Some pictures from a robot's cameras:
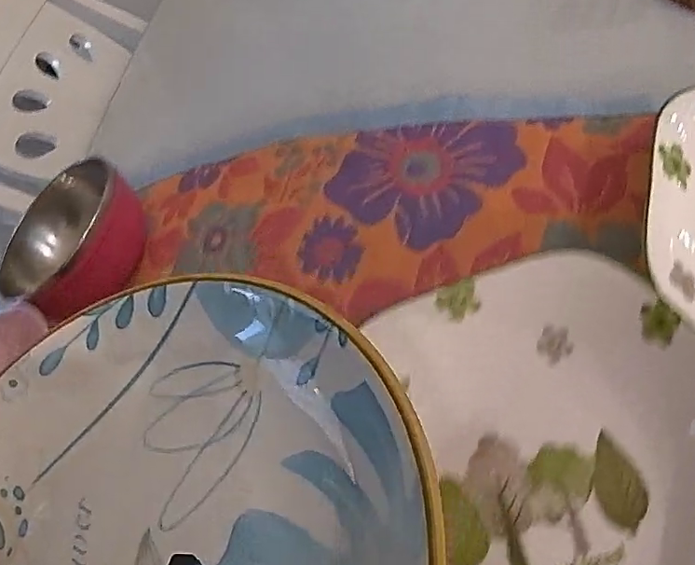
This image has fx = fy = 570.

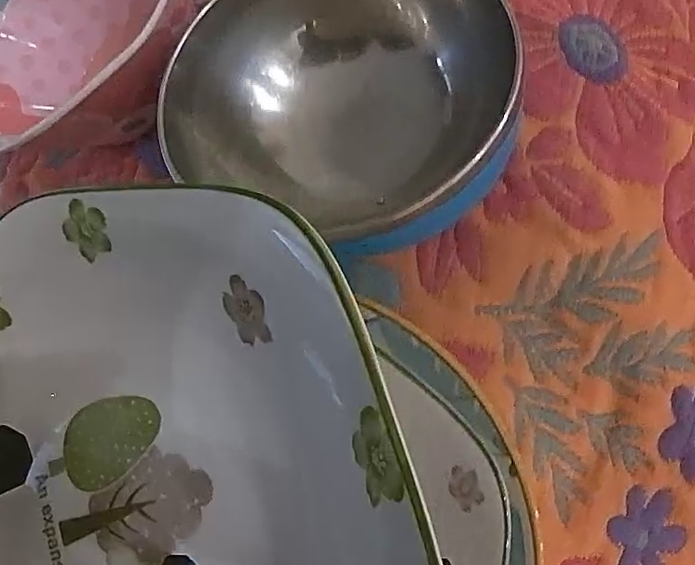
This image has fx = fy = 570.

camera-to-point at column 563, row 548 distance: 17.1 centimeters
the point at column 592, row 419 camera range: 17.9 centimeters
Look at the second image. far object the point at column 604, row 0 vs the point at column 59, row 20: the point at column 59, row 20
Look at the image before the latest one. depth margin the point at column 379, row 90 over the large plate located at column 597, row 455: 17.3 centimeters
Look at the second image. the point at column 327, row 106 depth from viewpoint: 19.7 centimeters
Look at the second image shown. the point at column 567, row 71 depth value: 20.7 centimeters
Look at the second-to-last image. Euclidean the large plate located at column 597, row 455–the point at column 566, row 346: 4.7 centimeters
